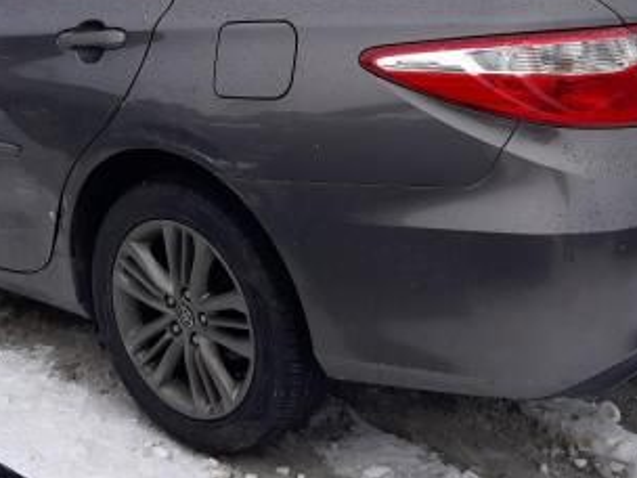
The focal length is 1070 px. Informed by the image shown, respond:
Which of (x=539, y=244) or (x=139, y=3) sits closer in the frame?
(x=539, y=244)

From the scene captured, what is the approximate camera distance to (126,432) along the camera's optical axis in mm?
2900

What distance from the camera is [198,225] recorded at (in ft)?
8.17

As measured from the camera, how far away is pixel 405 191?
2.14 m

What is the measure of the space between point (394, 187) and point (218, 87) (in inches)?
19.0

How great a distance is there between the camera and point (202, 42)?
2.40 metres

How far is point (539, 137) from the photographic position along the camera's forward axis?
2038 millimetres

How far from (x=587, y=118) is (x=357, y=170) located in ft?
1.51

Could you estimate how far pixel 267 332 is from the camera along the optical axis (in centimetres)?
247

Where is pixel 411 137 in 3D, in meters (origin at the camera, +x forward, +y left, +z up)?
(2.11, -0.18, 0.20)

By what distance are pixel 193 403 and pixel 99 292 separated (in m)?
0.39

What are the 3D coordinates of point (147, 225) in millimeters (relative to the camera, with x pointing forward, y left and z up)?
(2629, 423, 34)

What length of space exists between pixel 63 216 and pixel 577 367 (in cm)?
138

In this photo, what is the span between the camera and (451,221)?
6.93 feet

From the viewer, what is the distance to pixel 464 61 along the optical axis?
81.2 inches

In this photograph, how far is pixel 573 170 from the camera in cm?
204

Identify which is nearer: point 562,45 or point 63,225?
point 562,45

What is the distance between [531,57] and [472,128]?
174 mm

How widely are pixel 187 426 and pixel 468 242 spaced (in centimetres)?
101

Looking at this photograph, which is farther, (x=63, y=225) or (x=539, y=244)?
(x=63, y=225)

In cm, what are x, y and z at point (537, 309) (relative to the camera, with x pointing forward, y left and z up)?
(212, -42, -13)
